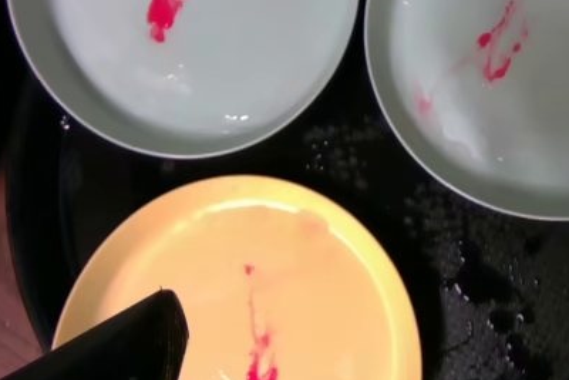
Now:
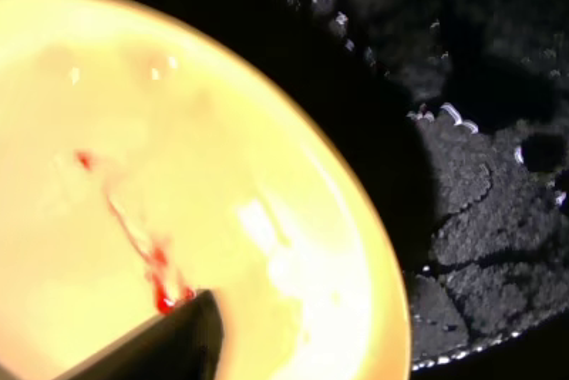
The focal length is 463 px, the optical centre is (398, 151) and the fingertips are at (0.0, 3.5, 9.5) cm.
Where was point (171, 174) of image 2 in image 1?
[296, 289]
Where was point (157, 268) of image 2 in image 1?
[260, 348]
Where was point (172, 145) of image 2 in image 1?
[303, 273]
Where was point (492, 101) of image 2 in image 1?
[479, 286]
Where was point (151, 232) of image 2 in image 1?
[267, 323]
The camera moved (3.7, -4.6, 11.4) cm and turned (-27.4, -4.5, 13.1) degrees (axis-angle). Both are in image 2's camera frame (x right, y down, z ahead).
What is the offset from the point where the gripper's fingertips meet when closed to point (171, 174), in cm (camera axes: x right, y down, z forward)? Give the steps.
In image 1: (296, 289)
Lens distortion: small
Corrected for the turn = (296, 289) rotated by (27.4, 4.5, -13.1) degrees = (344, 79)
Parallax in x = 344 − 171 = 173 px
Pixels from centre = 344 − 398 = -54 px
Depth = (focal length × move right − pixels from centre × move ahead) ÷ parallax = (463 × 3.7 − (-54) × 11.4) ÷ 173 = (1713.1 − (-615.6)) ÷ 173 = 2328.7 ÷ 173 = 13.5 cm
Right of the camera = (x − centre x) × depth ÷ focal length = (171 − 398) × 13.5 ÷ 463 = -6.6 cm
Down from the camera = (y − centre y) × depth ÷ focal length = (174 − 151) × 13.5 ÷ 463 = 0.7 cm
From the fingertips = (right, down, depth) − fingertips = (-6.6, 0.7, 13.5) − (0.0, 3.5, 9.5) = (-6.6, -2.8, 4.0) cm
If I closed now, would that point be between the fingertips? no
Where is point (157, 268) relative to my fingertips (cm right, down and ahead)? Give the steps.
In image 1: (260, 348)
Lens distortion: small
Corrected for the turn = (260, 348) rotated by (27.4, 4.5, -13.1) degrees = (328, 135)
Parallax in x = 328 − 157 = 171 px
Pixels from centre = 328 − 398 = -70 px
Depth = (focal length × move right − pixels from centre × move ahead) ÷ parallax = (463 × 3.7 − (-70) × 11.4) ÷ 171 = (1713.1 − (-798)) ÷ 171 = 2511.1 ÷ 171 = 14.7 cm
Right of the camera = (x − centre x) × depth ÷ focal length = (157 − 398) × 14.7 ÷ 463 = -7.7 cm
Down from the camera = (y − centre y) × depth ÷ focal length = (268 − 151) × 14.7 ÷ 463 = 3.7 cm
From the fingertips = (right, down, depth) − fingertips = (-7.7, 3.7, 14.7) − (0.0, 3.5, 9.5) = (-7.7, 0.2, 5.2) cm
If I closed now, would that point be between the fingertips? no
